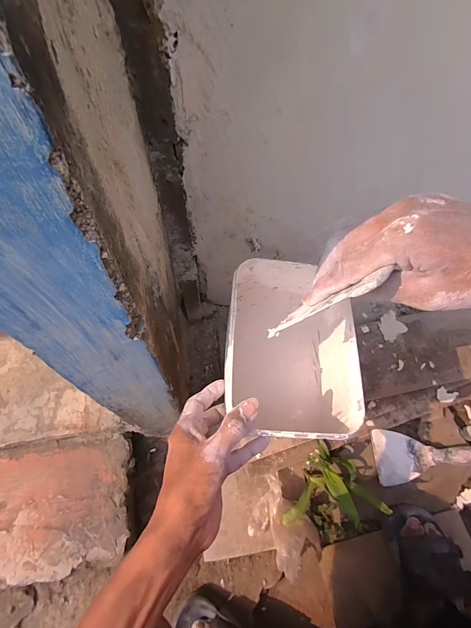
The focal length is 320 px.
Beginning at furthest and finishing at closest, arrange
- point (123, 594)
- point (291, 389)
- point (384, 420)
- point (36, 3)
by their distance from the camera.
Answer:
point (384, 420) > point (291, 389) > point (123, 594) > point (36, 3)

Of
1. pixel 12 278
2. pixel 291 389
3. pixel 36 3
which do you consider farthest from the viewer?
pixel 291 389

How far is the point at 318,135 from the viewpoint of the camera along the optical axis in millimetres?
397

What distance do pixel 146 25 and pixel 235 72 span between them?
0.086 m

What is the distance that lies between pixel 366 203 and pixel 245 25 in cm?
26.9

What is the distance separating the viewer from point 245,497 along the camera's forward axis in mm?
578

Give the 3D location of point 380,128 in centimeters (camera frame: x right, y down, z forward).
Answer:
(17.8, -22.6, 41.3)

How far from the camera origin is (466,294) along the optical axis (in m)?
0.189

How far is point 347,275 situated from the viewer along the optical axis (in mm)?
218

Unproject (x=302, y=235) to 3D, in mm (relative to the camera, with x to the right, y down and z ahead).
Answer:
(108, -125, 529)

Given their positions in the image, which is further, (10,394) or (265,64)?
(10,394)

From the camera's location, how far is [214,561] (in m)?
0.544

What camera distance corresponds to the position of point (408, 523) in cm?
56.5

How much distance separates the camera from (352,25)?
0.311 meters

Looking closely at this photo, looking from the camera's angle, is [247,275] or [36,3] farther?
[247,275]

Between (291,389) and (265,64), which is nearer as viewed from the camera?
(265,64)

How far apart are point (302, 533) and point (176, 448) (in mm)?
432

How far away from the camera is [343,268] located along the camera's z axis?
219mm

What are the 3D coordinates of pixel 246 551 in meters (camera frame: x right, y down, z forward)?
(0.019, 0.430, 0.549)

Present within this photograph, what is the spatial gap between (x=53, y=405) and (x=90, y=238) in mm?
477

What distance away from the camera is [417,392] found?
0.609 metres

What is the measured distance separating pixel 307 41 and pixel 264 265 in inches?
8.19

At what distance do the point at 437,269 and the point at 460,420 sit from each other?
65.2 cm
